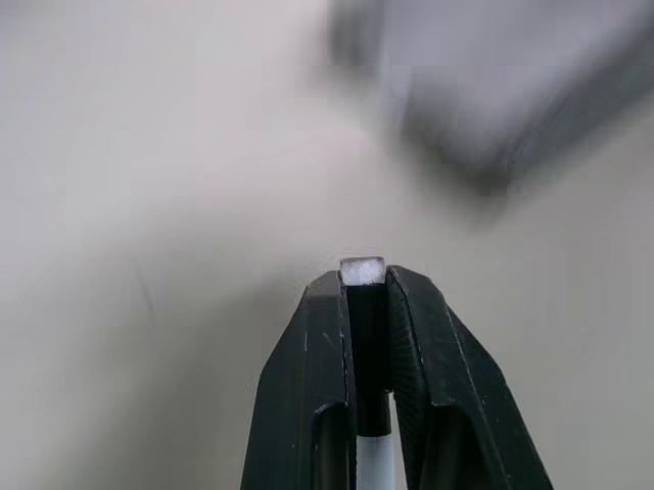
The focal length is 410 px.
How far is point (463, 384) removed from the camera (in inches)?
2.43

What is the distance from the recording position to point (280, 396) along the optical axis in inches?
2.42

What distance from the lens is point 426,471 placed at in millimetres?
65

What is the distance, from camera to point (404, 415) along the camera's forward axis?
69 millimetres

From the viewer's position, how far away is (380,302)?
0.293 ft

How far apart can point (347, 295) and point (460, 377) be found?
3.3 centimetres

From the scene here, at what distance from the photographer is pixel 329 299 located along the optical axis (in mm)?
78

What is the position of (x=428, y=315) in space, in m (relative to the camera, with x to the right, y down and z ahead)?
(0.018, 0.013, 0.072)

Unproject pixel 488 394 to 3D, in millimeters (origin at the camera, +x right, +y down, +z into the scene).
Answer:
(25, 23, 61)

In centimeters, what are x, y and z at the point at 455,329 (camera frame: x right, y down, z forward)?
(2.3, 1.5, 7.1)

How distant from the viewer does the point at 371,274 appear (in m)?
0.09

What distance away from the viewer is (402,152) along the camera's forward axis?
18.4cm

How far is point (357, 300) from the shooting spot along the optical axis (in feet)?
0.29
